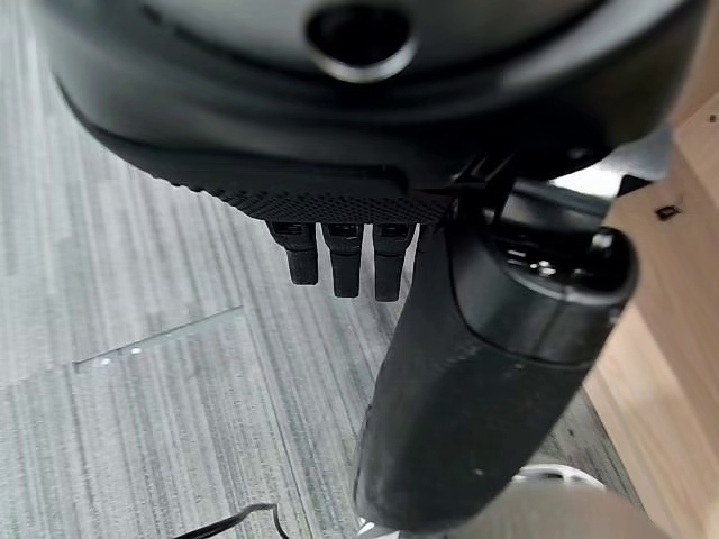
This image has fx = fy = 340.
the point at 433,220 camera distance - 0.075 m.
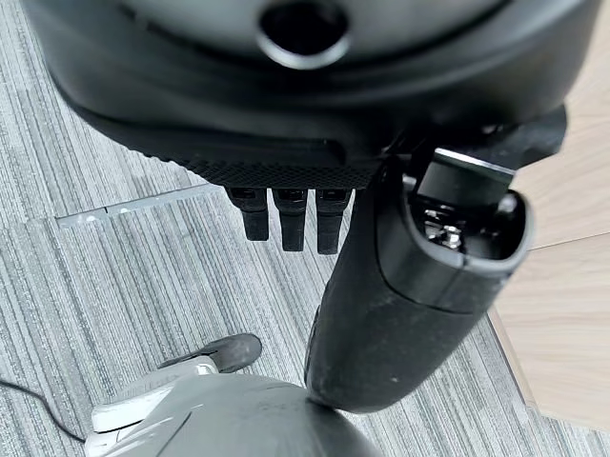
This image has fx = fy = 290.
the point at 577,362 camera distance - 0.525 m.
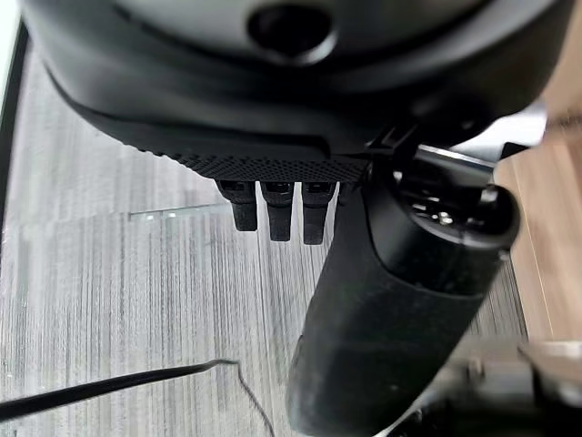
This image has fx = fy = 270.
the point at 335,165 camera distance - 0.066 m.
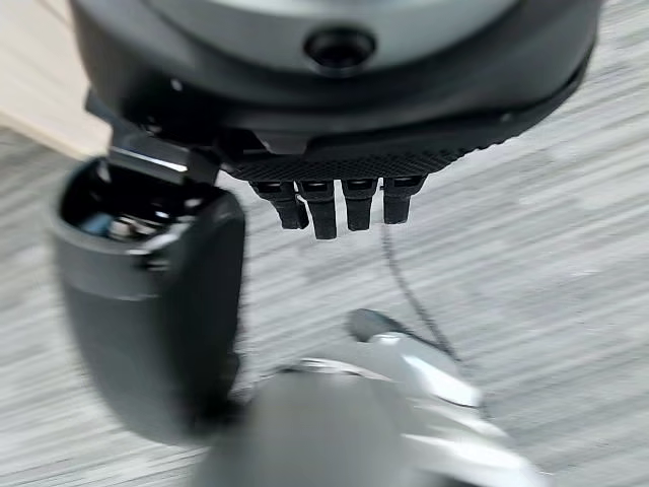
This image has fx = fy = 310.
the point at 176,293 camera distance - 0.067 m.
